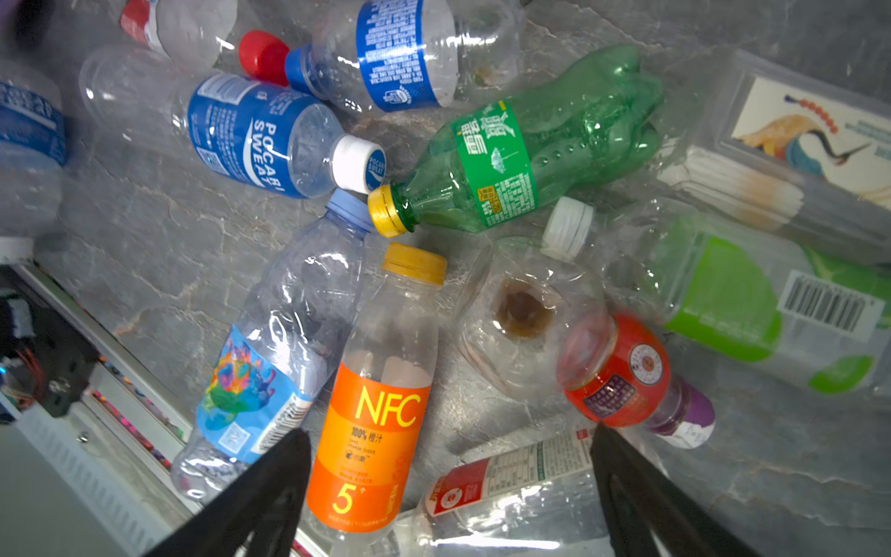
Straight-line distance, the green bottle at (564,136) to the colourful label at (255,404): 8.6 inches.
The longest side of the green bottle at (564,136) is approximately 6.3 inches.
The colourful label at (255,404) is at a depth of 7.1 inches.
